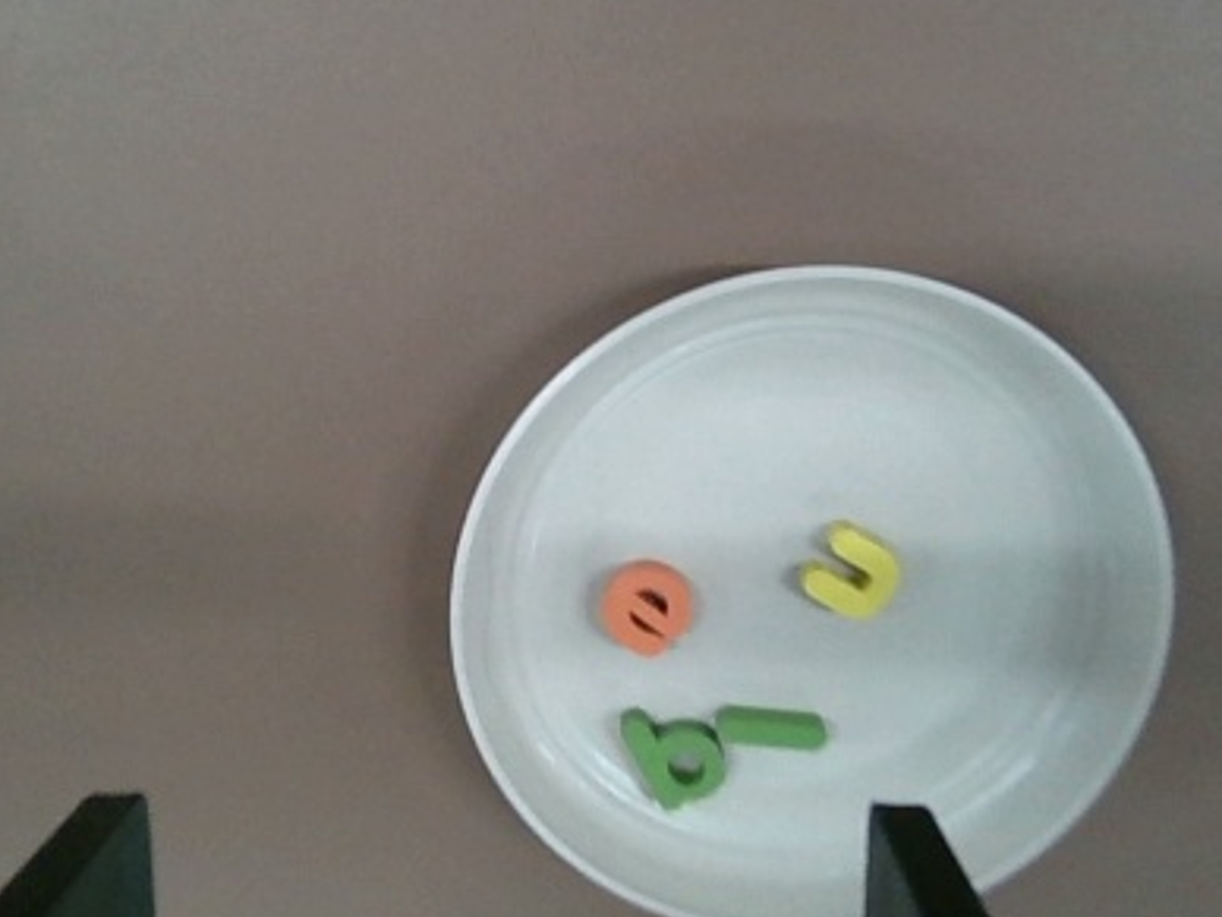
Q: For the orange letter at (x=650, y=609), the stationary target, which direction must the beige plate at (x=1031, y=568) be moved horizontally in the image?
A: Left
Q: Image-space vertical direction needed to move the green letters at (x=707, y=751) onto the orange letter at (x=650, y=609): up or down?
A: Up
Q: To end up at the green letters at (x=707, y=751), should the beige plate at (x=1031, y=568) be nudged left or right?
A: Left
